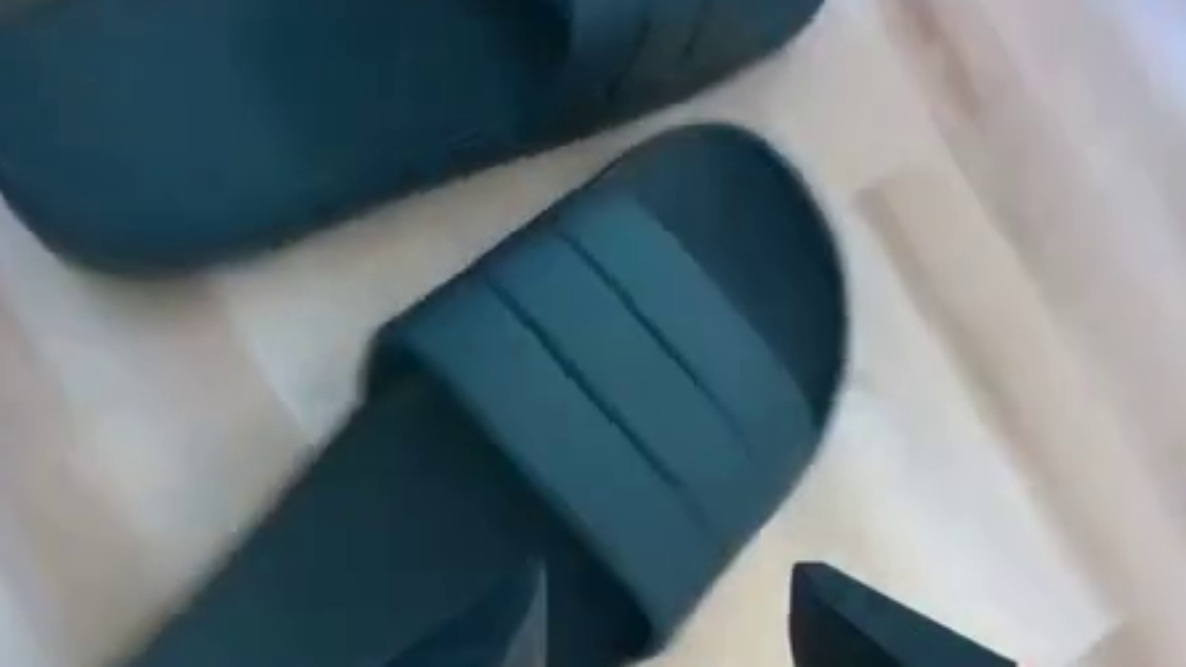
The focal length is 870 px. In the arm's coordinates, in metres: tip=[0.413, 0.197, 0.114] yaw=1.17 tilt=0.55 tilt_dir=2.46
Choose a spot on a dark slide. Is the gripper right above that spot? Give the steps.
Dark slide: at (206, 110)
Where the gripper would land: (608, 596)
Error right in the image ≈ -0.097 m
Error up in the image ≈ 0.122 m
Image right, in the arm's axes = (cos(yaw), sin(yaw)) = (cos(1.17), sin(1.17)) = (0.390, 0.921)
Image up, in the arm's axes = (-sin(yaw), cos(yaw)) = (-0.921, 0.390)
Move = error right * image right + error up * image up = -0.097 * (0.390, 0.921) + 0.122 * (-0.921, 0.390) = (-0.150, -0.042) m
Target = tip + move = (0.413, 0.197) + (-0.150, -0.042) = (0.263, 0.155) m
Distance to move = sqrt((-0.150)^2 + (-0.042)^2) = 0.156 m
Lined up (within 0.02 m)? 0.156 >= 0.02, so no
